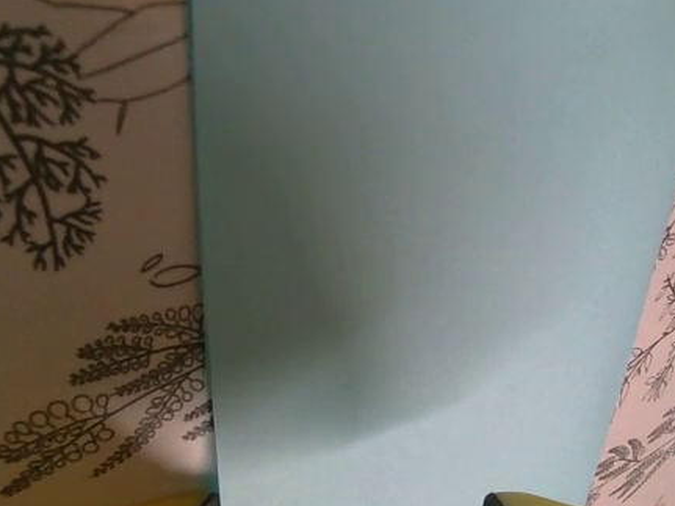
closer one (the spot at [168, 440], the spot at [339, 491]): the spot at [168, 440]
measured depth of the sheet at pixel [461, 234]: 3.8 inches
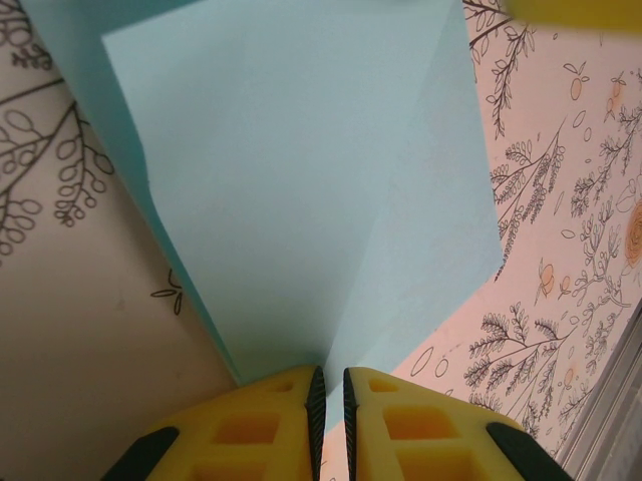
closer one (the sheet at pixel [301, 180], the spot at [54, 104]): the spot at [54, 104]
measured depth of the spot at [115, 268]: 2.6 inches
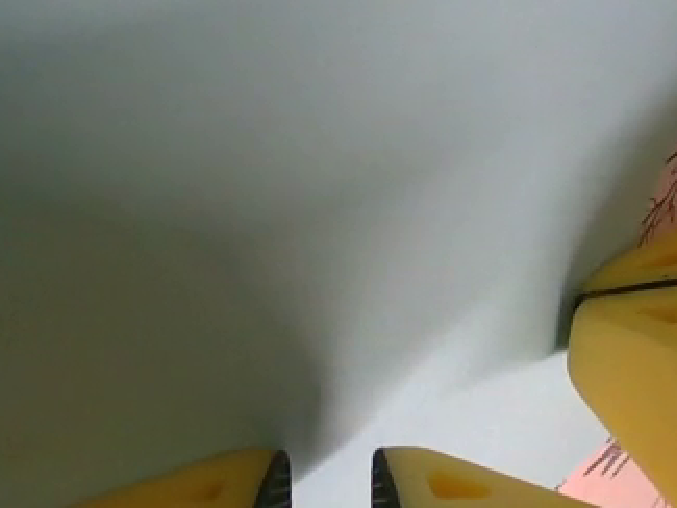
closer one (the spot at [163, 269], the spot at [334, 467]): the spot at [163, 269]
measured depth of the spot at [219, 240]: 3.0 inches
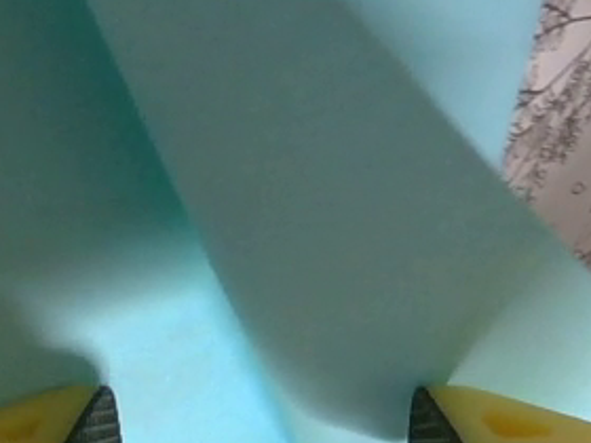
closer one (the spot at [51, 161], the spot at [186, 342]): the spot at [51, 161]
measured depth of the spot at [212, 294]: 4.0 inches
